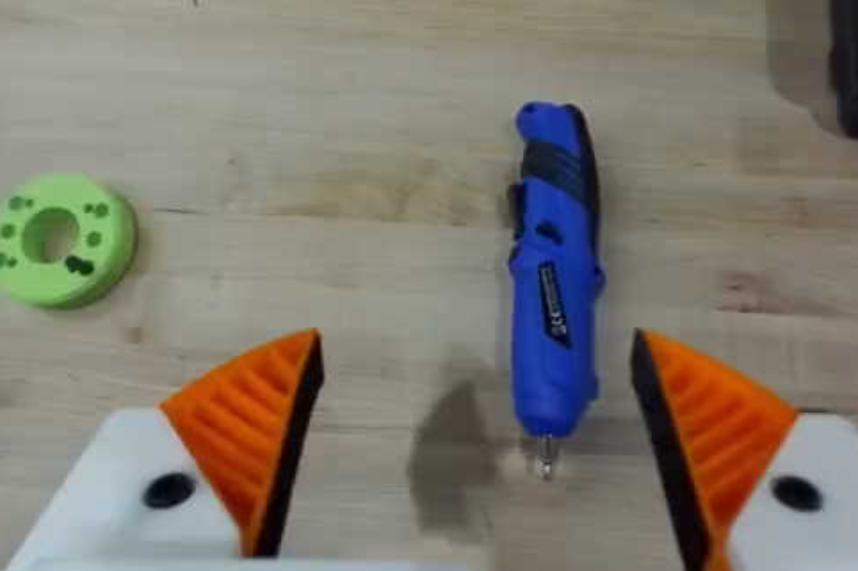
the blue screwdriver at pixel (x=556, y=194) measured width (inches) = 2.0
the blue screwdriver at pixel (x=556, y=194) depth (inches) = 15.2
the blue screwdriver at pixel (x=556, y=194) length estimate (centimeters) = 20.5
